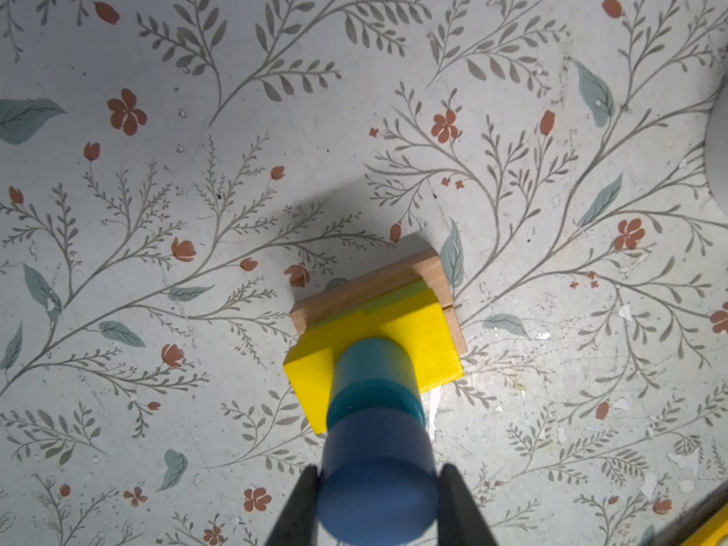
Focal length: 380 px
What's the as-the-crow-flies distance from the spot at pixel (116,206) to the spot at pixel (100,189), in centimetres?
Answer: 1.0 centimetres
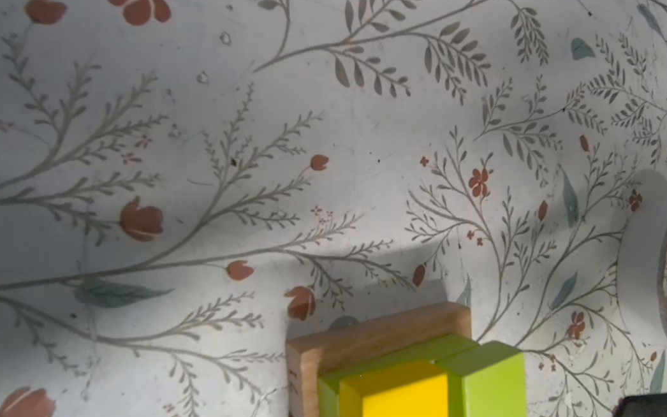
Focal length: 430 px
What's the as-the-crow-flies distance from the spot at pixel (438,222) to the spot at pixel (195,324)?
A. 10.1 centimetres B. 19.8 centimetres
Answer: A.
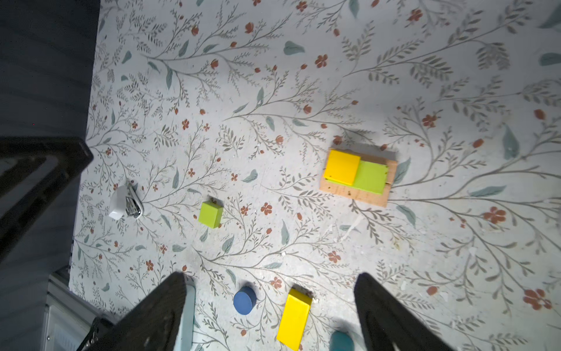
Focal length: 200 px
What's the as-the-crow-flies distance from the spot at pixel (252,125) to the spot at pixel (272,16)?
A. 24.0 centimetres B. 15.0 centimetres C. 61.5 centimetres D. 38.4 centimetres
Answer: B.
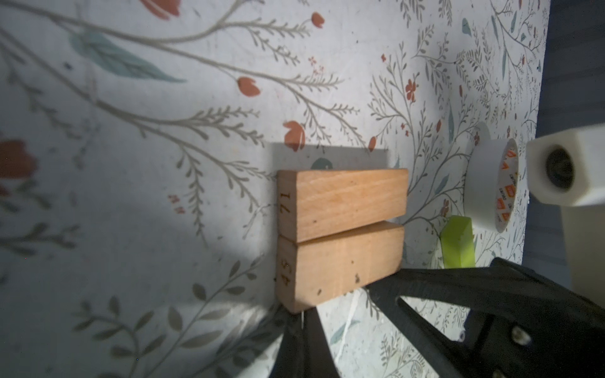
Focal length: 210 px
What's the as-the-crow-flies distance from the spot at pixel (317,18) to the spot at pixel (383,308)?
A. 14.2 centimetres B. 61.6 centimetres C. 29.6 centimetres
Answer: A.
